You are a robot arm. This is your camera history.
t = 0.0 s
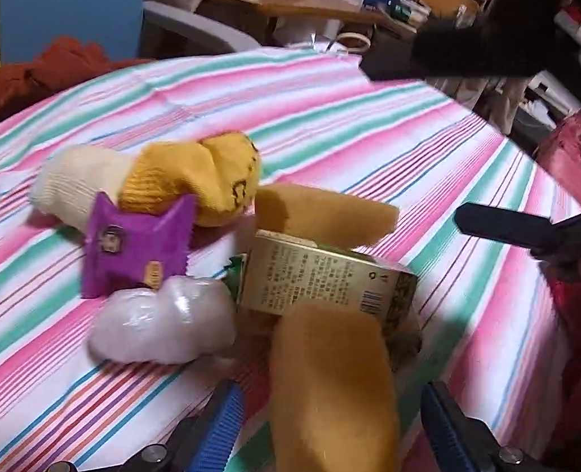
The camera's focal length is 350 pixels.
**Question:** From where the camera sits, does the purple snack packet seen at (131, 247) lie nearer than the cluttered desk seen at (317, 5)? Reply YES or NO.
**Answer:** YES

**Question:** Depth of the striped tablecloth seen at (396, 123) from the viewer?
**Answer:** Its depth is about 38.5 cm.

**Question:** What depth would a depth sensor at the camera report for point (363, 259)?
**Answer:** Depth: 13.9 cm.

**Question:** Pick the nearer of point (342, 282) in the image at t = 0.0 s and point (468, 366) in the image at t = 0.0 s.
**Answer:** Point (342, 282) in the image at t = 0.0 s is closer to the camera.

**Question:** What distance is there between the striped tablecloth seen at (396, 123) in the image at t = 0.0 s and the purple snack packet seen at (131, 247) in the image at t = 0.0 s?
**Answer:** About 33.4 cm.

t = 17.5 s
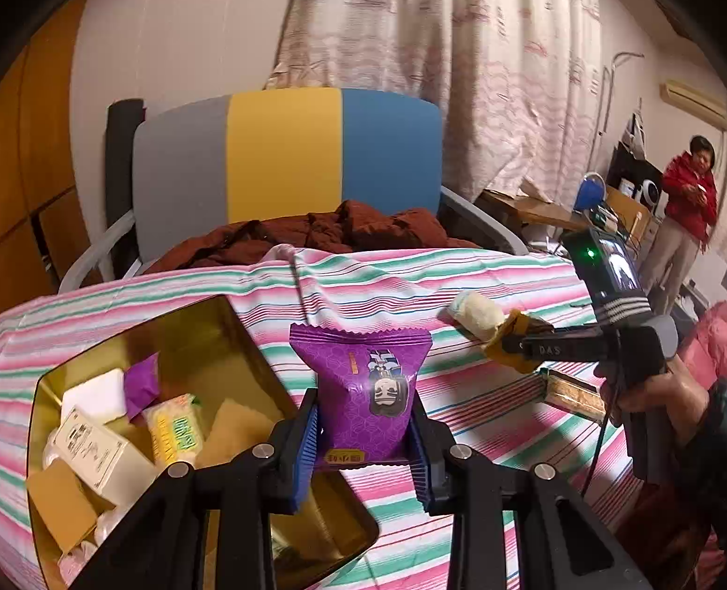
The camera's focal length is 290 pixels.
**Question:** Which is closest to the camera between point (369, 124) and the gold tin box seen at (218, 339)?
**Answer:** Should be the gold tin box seen at (218, 339).

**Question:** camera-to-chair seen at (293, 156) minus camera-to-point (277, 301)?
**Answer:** By about 45.8 cm.

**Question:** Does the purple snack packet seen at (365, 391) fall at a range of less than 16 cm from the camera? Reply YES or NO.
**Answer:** YES

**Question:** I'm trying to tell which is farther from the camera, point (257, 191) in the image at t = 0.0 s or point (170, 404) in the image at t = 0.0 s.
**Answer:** Probably point (257, 191) in the image at t = 0.0 s.

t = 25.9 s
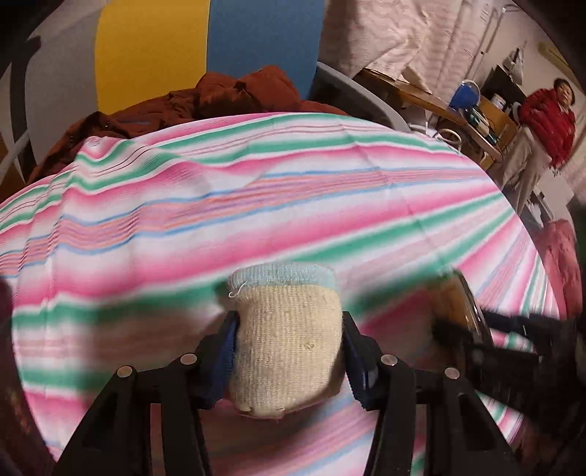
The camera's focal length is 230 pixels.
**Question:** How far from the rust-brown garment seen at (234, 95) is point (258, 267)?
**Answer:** Just about 28.8 cm.

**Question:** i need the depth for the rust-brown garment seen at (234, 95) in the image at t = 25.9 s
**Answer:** I'd say 26.1 cm.

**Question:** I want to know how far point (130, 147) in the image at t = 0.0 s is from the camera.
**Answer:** The camera is 25.8 cm from point (130, 147) in the image at t = 0.0 s.

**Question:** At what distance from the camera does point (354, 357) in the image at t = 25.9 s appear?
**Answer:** The camera is 8.1 cm from point (354, 357) in the image at t = 25.9 s.

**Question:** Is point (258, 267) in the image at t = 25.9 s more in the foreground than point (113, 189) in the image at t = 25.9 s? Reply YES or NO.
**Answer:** YES

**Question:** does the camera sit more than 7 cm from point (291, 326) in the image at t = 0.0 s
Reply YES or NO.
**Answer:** YES

